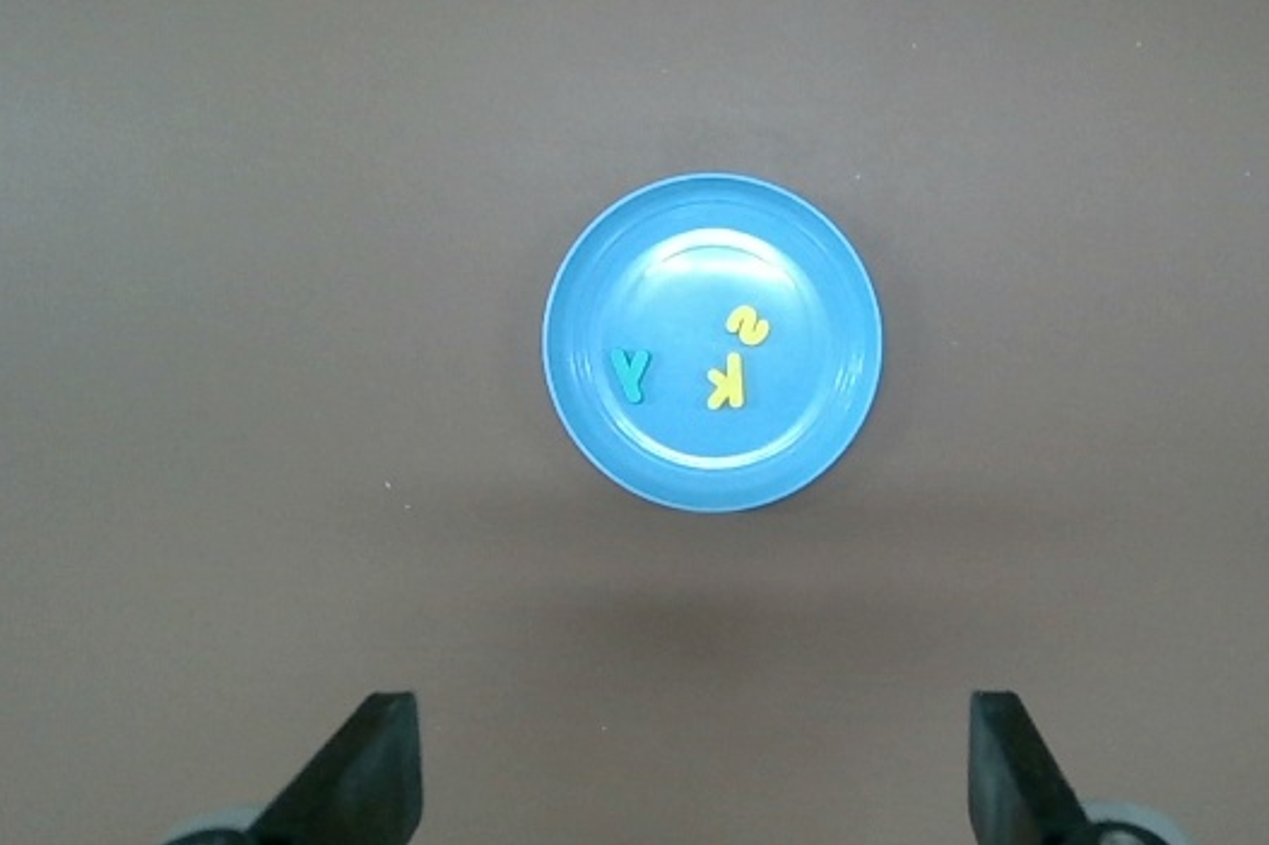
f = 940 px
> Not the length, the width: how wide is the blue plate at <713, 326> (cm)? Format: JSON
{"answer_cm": 19.6}
